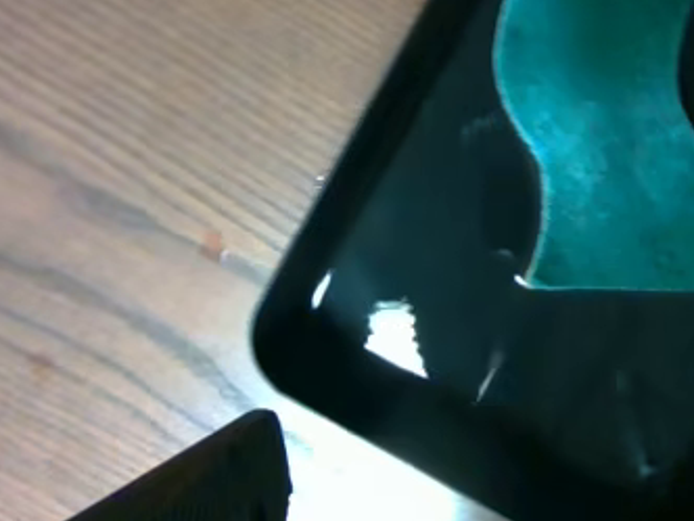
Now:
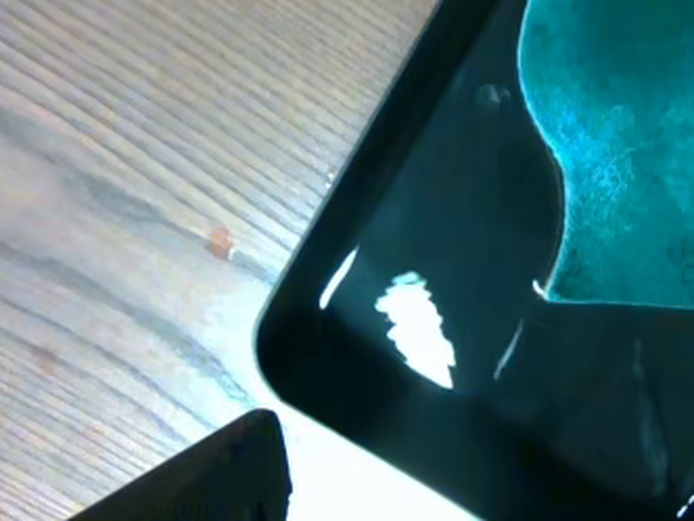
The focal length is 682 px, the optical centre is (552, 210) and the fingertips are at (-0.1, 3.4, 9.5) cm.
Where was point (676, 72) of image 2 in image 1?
[642, 70]
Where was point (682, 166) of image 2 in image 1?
[651, 157]
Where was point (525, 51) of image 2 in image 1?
[502, 54]
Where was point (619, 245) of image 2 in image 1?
[595, 233]
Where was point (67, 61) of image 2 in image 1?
[64, 76]
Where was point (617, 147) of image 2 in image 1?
[590, 141]
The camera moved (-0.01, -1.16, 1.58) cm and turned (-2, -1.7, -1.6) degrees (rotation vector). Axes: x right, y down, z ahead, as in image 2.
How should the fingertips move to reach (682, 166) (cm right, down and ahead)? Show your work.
Same point in image 1: (651, 157)
Lens distortion: small
With the camera's turn undone = (651, 157) rotated by (2, 1.7, 1.6) degrees = (674, 136)
Shift in y = 136 - 166 = -30 px
Pixels from centre = 136 - 210 = -74 px
Depth = (focal length * move down - pixels from centre * move ahead) / shift = (682 * (-1.16) - (-74) * 1.58) / (-30) = (-791.12 - (-116.92)) / (-30) = -674.2 / (-30) = 22.5 cm
Right of the camera = (x - centre x) * depth / focal length = (682 - 552) * 22.5 / 682 = 4.3 cm
Down from the camera = (y - centre y) * depth / focal length = (166 - 210) * 22.5 / 682 = -1.5 cm
Offset = (right, down, depth) - fingertips = (4.3, -1.5, 22.5) - (-0.1, 3.4, 9.5) = (4.4, -4.9, 13.0) cm
Between the fingers? no
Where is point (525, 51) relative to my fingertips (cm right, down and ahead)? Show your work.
Same point in image 1: (502, 54)
Lens distortion: small
With the camera's turn undone = (502, 54) rotated by (2, 1.7, 1.6) degrees = (527, 28)
Shift in y = 28 - 51 = -23 px
Pixels from centre = 28 - 210 = -182 px
Depth = (focal length * move down - pixels from centre * move ahead) / shift = (682 * (-1.16) - (-182) * 1.58) / (-23) = (-791.12 - (-287.56)) / (-23) = -503.56 / (-23) = 21.9 cm
Right of the camera = (x - centre x) * depth / focal length = (525 - 552) * 21.9 / 682 = -0.9 cm
Down from the camera = (y - centre y) * depth / focal length = (51 - 210) * 21.9 / 682 = -5.1 cm
Offset = (right, down, depth) - fingertips = (-0.9, -5.1, 21.9) - (-0.1, 3.4, 9.5) = (-0.8, -8.5, 12.4) cm
Between the fingers? no
